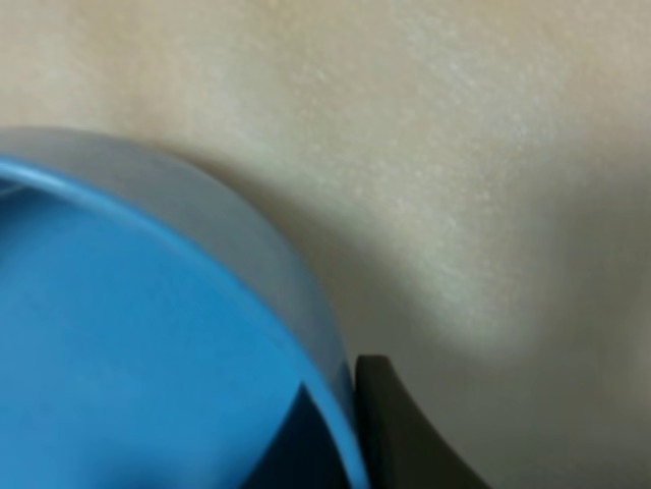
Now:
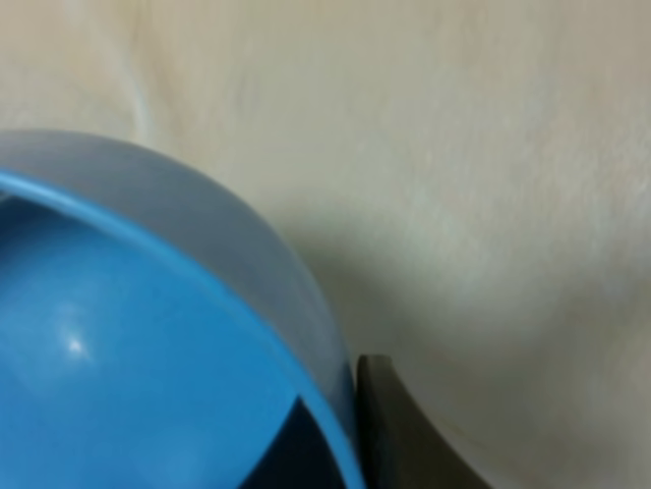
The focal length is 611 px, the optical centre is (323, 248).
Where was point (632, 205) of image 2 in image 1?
out of view
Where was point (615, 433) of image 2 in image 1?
out of view
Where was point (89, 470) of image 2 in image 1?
out of view
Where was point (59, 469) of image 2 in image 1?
out of view
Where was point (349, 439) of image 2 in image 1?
on the gripper
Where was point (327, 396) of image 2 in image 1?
on the gripper
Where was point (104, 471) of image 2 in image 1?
out of view
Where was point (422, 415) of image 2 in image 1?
on the gripper
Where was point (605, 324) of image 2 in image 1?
out of view
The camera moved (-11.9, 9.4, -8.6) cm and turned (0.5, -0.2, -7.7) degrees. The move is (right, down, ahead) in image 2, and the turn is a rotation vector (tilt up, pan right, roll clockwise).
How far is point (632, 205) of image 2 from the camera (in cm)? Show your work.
Same point in image 1: out of view, so can't triangulate
Depth: about 24.3 cm
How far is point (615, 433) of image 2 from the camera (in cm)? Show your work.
Same point in image 1: out of view, so can't triangulate
Depth: about 27.2 cm
